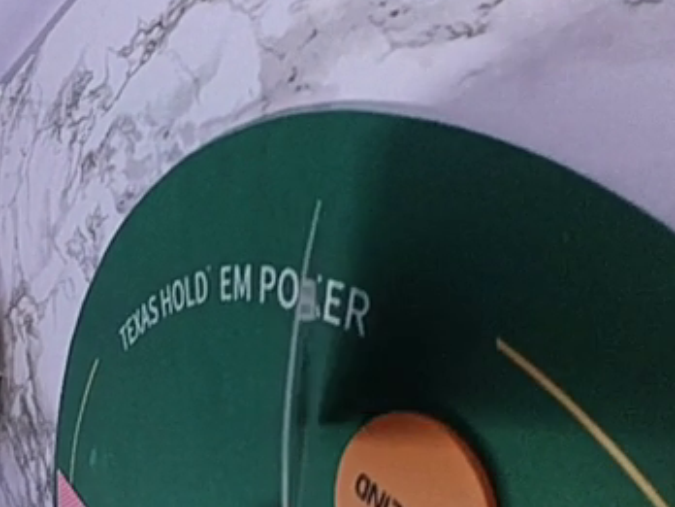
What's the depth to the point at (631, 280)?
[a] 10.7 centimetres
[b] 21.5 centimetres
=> [a] 10.7 centimetres
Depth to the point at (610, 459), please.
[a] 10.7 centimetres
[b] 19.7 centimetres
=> [a] 10.7 centimetres
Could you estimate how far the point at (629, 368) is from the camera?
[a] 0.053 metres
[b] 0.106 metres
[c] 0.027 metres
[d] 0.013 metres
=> [b] 0.106 metres
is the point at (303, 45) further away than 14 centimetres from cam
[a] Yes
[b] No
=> [a] Yes
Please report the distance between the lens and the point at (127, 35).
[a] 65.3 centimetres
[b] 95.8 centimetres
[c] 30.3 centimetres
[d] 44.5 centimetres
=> [c] 30.3 centimetres
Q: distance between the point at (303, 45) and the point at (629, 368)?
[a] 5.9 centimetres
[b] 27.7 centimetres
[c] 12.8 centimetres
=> [c] 12.8 centimetres
